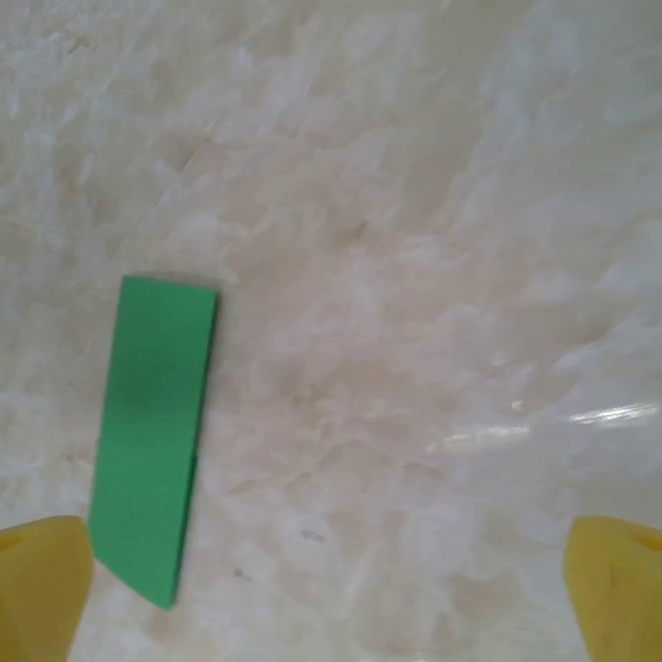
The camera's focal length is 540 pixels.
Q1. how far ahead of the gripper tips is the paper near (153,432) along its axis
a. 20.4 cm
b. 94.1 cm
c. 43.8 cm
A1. a

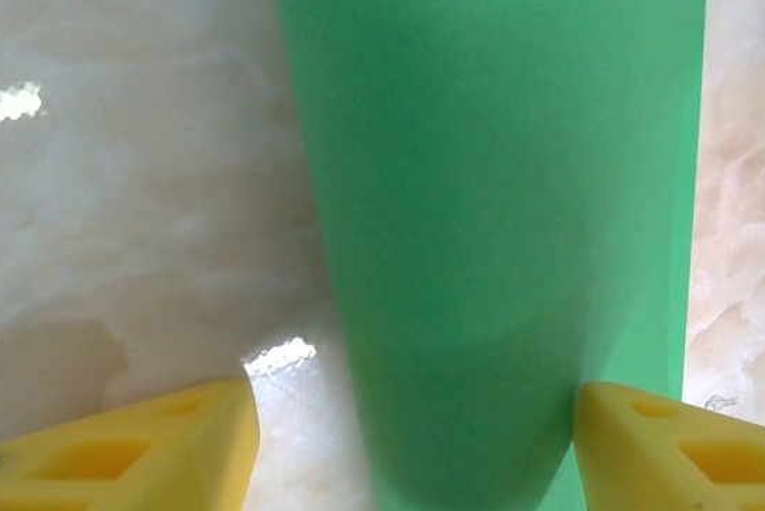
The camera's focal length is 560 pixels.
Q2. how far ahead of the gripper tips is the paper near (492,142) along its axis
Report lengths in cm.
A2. 1.0 cm

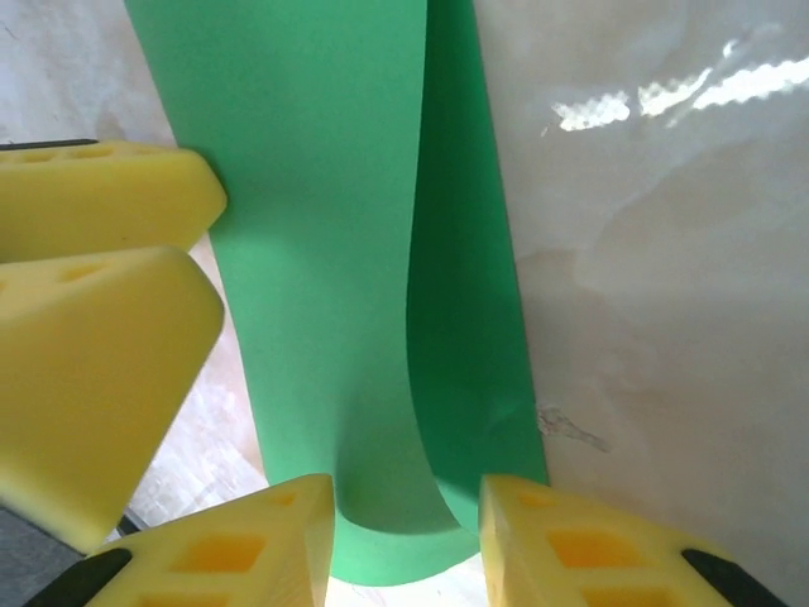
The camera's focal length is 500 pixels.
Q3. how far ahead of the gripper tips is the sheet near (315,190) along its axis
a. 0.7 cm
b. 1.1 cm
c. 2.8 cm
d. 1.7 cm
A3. c

